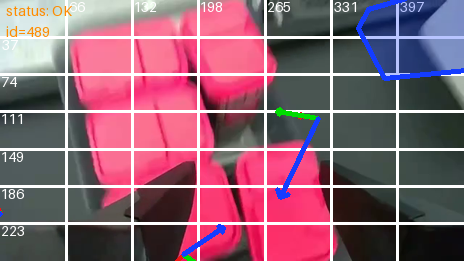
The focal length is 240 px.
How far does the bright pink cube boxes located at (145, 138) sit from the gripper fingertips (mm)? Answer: 64
